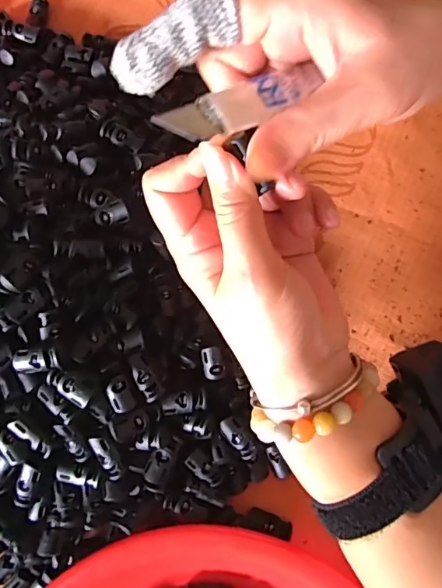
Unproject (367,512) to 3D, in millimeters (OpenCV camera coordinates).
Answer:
(69, 102, 225)

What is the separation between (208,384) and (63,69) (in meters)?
0.241

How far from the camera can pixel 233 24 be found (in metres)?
0.176

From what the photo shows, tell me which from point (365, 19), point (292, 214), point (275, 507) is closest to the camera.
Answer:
point (365, 19)

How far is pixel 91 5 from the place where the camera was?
36.1 centimetres

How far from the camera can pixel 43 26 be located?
1.157 feet

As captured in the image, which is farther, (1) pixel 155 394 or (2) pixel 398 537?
(1) pixel 155 394

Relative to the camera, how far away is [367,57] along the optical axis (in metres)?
0.170

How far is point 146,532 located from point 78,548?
44 mm

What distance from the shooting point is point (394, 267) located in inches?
12.49

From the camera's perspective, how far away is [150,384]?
0.871 feet

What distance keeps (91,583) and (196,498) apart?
2.81 inches

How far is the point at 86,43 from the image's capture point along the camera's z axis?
0.345 metres

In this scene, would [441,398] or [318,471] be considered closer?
[318,471]

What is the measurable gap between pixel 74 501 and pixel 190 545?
0.069 m

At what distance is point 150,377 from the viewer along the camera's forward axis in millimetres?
266

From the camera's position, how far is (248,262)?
191 mm

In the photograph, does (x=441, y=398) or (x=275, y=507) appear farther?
(x=275, y=507)

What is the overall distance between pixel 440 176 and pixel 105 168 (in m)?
0.231

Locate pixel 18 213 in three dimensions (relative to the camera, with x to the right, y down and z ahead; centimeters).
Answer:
(-11.6, -4.7, 27.5)

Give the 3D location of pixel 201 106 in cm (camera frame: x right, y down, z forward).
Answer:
(-0.8, -7.6, 18.6)

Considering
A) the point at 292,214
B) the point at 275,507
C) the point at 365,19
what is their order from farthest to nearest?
the point at 275,507, the point at 292,214, the point at 365,19

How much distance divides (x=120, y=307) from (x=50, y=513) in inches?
4.85
